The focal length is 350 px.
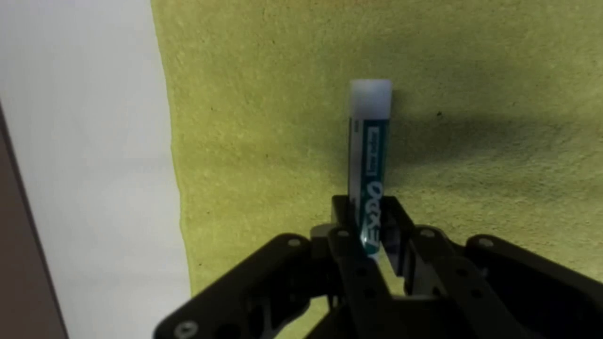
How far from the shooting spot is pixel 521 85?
0.174 meters

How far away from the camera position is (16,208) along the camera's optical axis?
241mm

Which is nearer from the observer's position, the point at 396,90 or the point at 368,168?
the point at 368,168

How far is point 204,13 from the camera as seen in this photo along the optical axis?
0.186 m

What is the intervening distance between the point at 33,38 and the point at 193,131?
110 millimetres

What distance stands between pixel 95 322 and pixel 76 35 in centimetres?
21.0

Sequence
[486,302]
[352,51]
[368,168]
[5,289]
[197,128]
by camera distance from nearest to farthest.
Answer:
[486,302]
[368,168]
[352,51]
[197,128]
[5,289]

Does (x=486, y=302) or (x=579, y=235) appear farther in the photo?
(x=579, y=235)

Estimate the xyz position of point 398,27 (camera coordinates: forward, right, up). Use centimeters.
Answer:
(17.4, 4.8, 7.3)

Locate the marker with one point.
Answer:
(370, 146)

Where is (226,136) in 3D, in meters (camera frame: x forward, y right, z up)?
(0.205, -0.045, 0.021)

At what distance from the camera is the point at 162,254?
238 mm

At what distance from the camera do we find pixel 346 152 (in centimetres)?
19.7

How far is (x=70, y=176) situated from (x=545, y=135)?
286mm

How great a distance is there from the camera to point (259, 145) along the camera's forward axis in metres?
0.203

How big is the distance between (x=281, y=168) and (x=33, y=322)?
22.8cm

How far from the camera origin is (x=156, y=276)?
24.5 cm

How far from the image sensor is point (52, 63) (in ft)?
0.684
